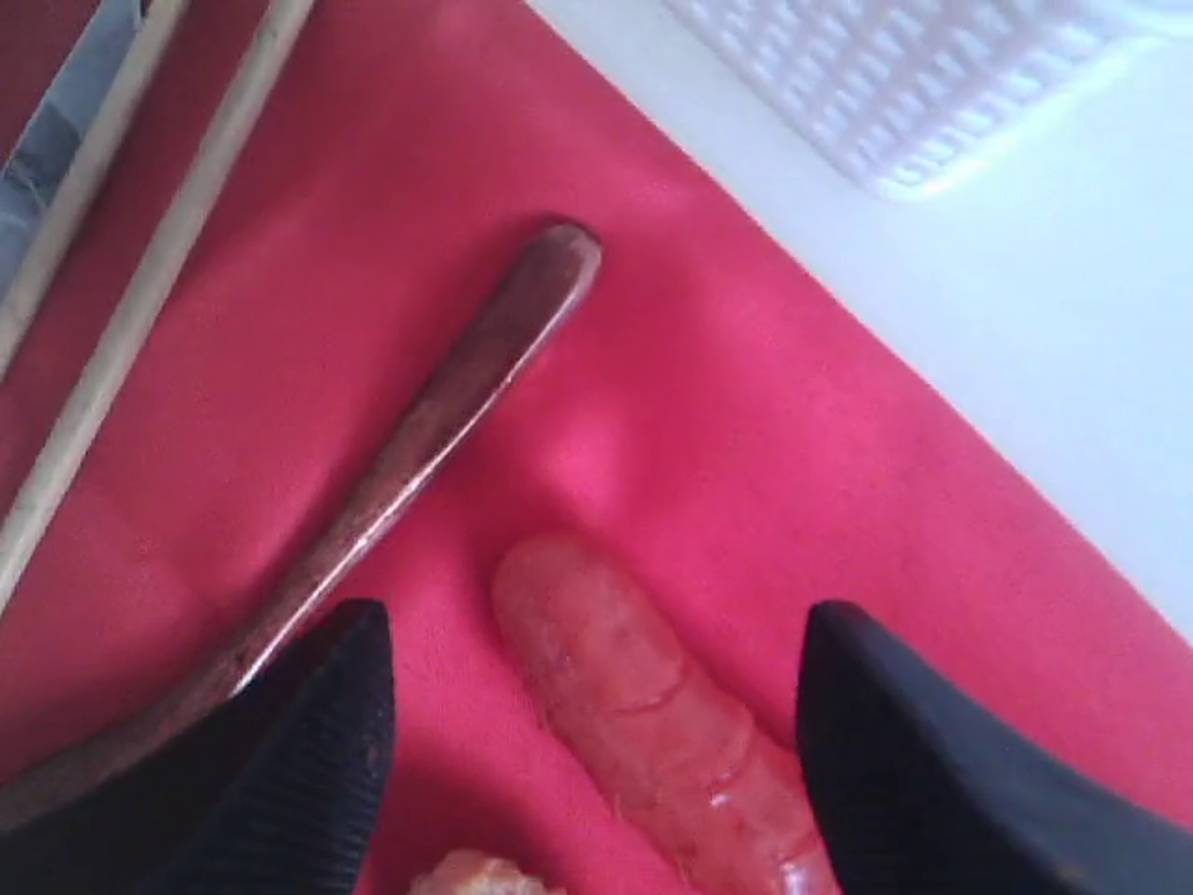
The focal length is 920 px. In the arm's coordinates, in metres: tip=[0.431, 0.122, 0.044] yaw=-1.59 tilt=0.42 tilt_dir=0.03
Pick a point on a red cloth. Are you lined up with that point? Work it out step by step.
Red cloth: pixel (714, 420)
Spot straight below the gripper: (601, 624)
Error right in the picture ≈ 0.020 m
Error up in the picture ≈ 0.036 m
Picture right, in the arm's axes = (cos(yaw), sin(yaw)) = (cos(-1.59), sin(-1.59)) = (-0.019, -1.000)
Picture up, in the arm's axes = (-sin(yaw), cos(yaw)) = (1.000, -0.019)
Move = error right · picture right + error up · picture up = 0.020 · (-0.019, -1.000) + 0.036 · (1.000, -0.019) = (0.036, -0.021) m
Target = tip + move = (0.431, 0.122) + (0.036, -0.021) = (0.467, 0.101) m
Length of the move = √(0.036² + (-0.021)²) = 0.042 m
Lined up (within 0.02 m)? 0.042 ≥ 0.02, so no
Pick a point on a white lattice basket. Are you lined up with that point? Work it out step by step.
White lattice basket: pixel (908, 92)
Spot straight below the gripper: (601, 624)
Error right in the picture ≈ 0.047 m
Error up in the picture ≈ 0.089 m
Picture right, in the arm's axes = (cos(yaw), sin(yaw)) = (cos(-1.59), sin(-1.59)) = (-0.019, -1.000)
Picture up, in the arm's axes = (-sin(yaw), cos(yaw)) = (1.000, -0.019)
Move = error right · picture right + error up · picture up = 0.047 · (-0.019, -1.000) + 0.089 · (1.000, -0.019) = (0.088, -0.049) m
Target = tip + move = (0.431, 0.122) + (0.088, -0.049) = (0.519, 0.073) m
Length of the move = √(0.088² + (-0.049)²) = 0.101 m
Lined up (within 0.02 m)? 0.101 ≥ 0.02, so no
